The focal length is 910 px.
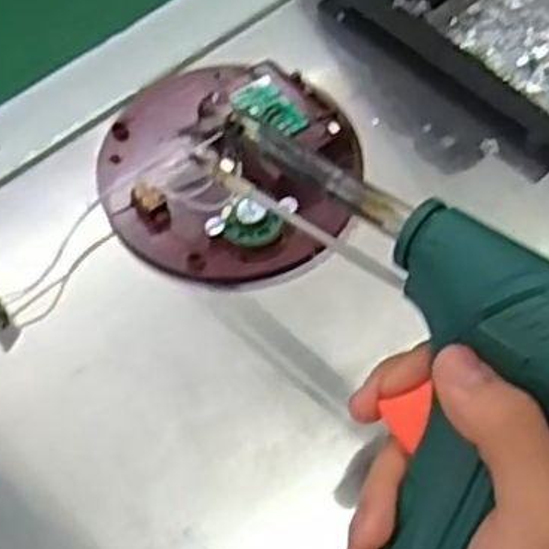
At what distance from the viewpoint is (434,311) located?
0.972ft

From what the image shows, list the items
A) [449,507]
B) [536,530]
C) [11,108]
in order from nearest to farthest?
[536,530] → [449,507] → [11,108]

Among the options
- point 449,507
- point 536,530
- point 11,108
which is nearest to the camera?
point 536,530

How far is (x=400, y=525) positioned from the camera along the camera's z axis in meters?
0.30

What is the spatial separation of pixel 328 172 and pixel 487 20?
210 mm

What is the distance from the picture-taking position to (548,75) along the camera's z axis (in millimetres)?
457

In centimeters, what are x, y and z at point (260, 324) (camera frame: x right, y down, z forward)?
(-0.7, 2.7, 49.5)

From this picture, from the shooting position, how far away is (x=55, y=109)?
18.56 inches

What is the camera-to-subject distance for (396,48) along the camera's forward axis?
0.49 metres

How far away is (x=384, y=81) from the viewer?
515 mm

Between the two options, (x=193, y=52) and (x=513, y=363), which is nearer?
(x=513, y=363)

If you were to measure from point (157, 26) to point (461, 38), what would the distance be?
15.7 centimetres

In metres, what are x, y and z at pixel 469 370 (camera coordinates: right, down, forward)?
(0.059, 0.029, 0.273)

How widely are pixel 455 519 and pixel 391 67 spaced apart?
28.9 cm

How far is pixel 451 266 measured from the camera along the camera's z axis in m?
0.29

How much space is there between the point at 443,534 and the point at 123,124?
0.27 m

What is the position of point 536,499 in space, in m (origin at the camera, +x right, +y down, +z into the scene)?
(0.075, 0.065, 0.254)

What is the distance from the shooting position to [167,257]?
415 mm

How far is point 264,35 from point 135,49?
0.34m

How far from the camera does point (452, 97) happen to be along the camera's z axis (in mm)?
478

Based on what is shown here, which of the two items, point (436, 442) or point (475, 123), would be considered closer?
point (436, 442)

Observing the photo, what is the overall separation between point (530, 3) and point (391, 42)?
0.253 ft
